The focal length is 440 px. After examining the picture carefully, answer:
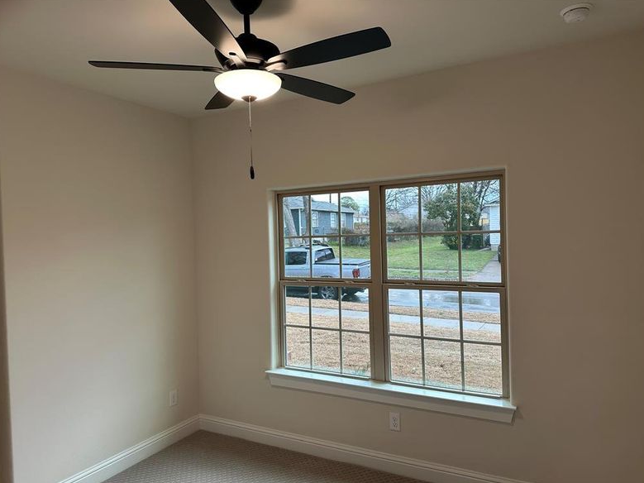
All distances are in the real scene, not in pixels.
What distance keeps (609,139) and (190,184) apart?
289cm

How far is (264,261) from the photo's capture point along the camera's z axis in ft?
10.8

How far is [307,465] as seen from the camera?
2.95m

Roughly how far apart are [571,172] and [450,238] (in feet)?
2.49

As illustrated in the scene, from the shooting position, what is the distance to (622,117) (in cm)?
222

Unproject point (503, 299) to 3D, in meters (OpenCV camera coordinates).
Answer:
(1.09, 0.35, 2.61)

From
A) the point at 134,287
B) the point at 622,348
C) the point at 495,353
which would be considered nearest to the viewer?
the point at 622,348

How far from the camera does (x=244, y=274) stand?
11.1ft

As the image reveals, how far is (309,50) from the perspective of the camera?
1.60 m

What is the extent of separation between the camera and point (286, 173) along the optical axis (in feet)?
10.5

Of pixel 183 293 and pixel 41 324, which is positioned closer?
pixel 41 324

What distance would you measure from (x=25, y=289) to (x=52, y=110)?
1071mm

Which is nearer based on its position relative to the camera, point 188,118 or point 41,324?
point 41,324

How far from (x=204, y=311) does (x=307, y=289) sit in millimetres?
923

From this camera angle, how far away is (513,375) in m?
2.50

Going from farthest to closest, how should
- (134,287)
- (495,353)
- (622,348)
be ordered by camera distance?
1. (134,287)
2. (495,353)
3. (622,348)

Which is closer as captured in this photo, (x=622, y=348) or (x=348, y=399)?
(x=622, y=348)

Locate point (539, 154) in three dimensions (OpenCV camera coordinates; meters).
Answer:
(1.21, -0.48, 2.41)

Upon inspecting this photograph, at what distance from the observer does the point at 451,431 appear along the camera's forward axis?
2.65 meters

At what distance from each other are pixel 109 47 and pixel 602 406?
3.16m

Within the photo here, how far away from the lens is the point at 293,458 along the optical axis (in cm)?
304

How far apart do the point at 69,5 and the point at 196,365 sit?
8.75 feet

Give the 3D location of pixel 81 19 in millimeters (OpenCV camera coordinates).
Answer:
(-1065, -983, 1942)
